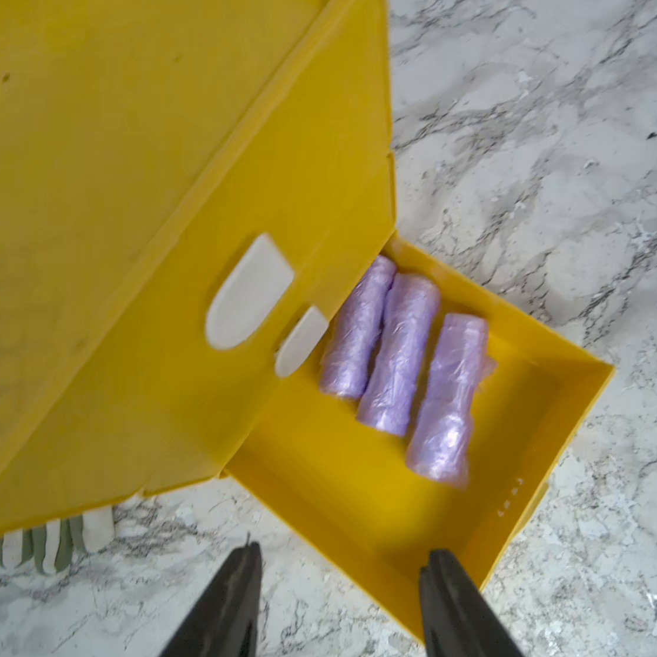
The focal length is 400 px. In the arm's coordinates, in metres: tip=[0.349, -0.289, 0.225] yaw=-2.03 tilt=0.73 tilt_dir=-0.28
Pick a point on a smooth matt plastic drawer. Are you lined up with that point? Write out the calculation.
Smooth matt plastic drawer: at (374, 513)
Spot straight below the gripper: (377, 485)
Gap right in the picture ≈ -0.002 m
Gap up in the picture ≈ -0.018 m
Picture right, in the arm's axes = (cos(yaw), sin(yaw)) = (cos(-2.03), sin(-2.03)) = (-0.443, -0.896)
Picture up, in the arm's axes = (-sin(yaw), cos(yaw)) = (0.896, -0.443)
Move = gap right · picture right + gap up · picture up = -0.002 · (-0.443, -0.896) + (-0.018) · (0.896, -0.443) = (-0.015, 0.010) m
New position = tip + move = (0.349, -0.289) + (-0.015, 0.010) = (0.334, -0.279) m
Length of the move = √((-0.015)² + 0.010²) = 0.018 m
Lined up (within 0.02 m)? 0.018 < 0.02, so yes
